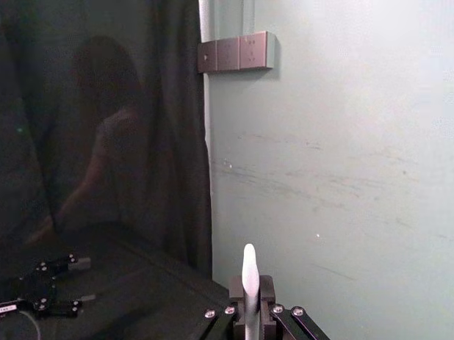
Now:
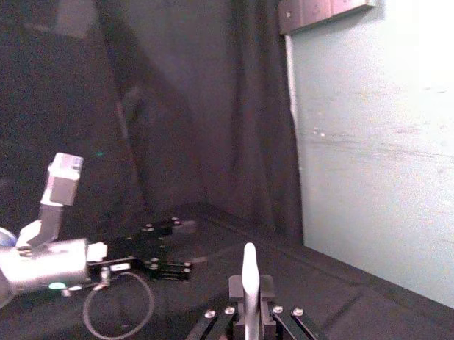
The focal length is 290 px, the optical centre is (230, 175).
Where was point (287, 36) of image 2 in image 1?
[205, 74]
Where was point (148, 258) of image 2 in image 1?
[37, 299]
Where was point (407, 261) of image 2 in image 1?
[290, 280]
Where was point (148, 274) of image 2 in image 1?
[36, 313]
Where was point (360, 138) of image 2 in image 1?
[259, 174]
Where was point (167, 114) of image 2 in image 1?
[82, 136]
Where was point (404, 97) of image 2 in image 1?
[292, 146]
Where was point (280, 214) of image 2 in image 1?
[191, 233]
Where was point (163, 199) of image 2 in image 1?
[74, 218]
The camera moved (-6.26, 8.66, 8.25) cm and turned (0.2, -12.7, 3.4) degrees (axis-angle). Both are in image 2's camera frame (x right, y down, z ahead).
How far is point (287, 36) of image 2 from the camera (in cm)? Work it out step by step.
Match in image 1: (205, 74)
Lens distortion: small
With the camera's turn undone = (205, 74) rotated by (-0.2, 12.7, -3.4) degrees = (264, 75)
Disparity in y = 75 − 36 = 39 px
Pixels from centre = 75 − 175 = -100 px
Depth = (focal length × move down − pixels from centre × move ahead) / disparity = (290 × 8.66 − (-100) × 8.25) / 39 = (2511.4 − (-825)) / 39 = 3336.4 / 39 = 85.5 cm
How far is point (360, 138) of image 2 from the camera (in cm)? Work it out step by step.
Match in image 1: (259, 174)
Lens distortion: small
With the camera's turn undone = (259, 174) rotated by (-0.2, 12.7, -3.4) degrees = (326, 171)
Disparity in x = 326 − 360 = -34 px
Pixels from centre = 326 − 230 = 96 px
Depth = (focal length × move right − pixels from centre × move ahead) / disparity = (290 × (-6.26) − 96 × 8.25) / (-34) = (-1815.4 − 792) / (-34) = -2607.4 / (-34) = 76.7 cm
